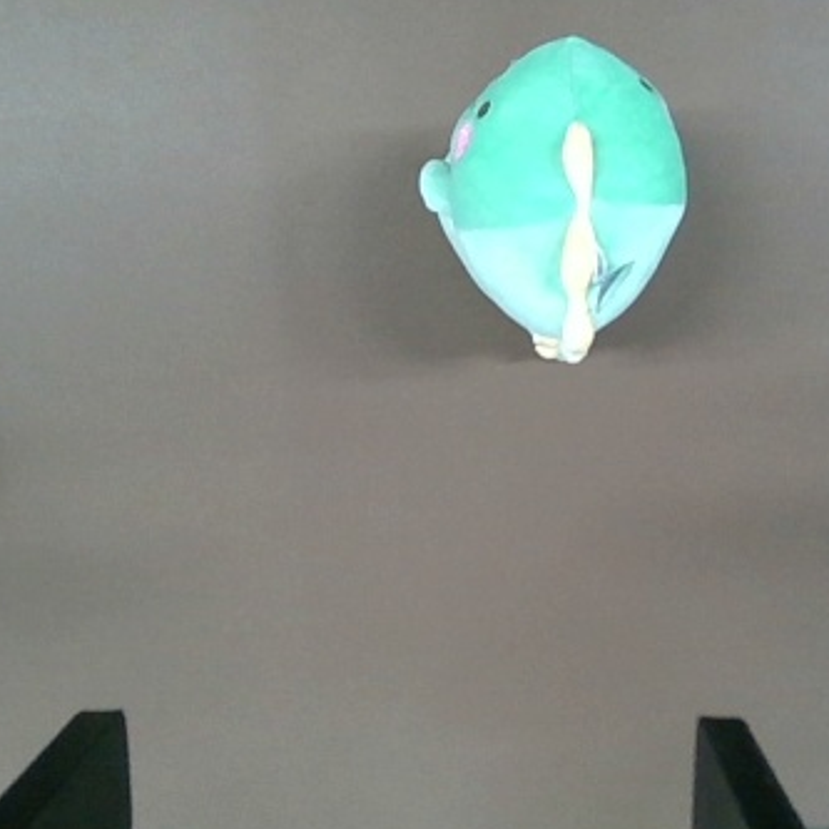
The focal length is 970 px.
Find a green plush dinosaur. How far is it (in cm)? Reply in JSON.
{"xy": [558, 192], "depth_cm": 38.6}
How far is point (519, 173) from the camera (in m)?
0.393
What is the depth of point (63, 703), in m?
0.628
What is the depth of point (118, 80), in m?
0.552
